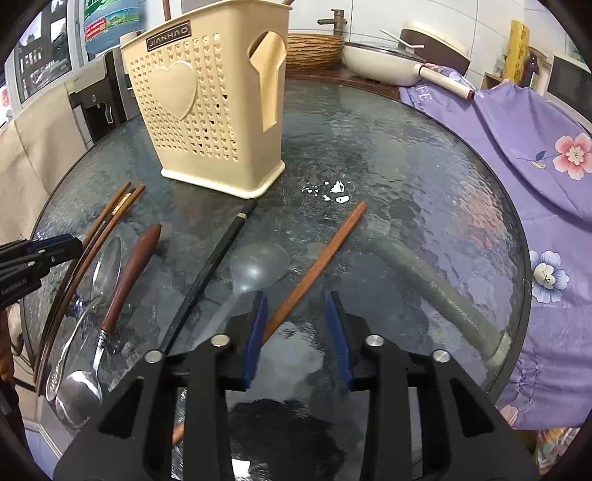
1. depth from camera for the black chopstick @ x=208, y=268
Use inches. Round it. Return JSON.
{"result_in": 6}
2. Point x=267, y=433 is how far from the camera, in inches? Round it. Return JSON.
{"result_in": 3}
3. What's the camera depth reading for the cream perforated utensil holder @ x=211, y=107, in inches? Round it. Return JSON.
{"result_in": 5}
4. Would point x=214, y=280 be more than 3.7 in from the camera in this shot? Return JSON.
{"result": true}
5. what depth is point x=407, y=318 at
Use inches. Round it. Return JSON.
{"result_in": 5}
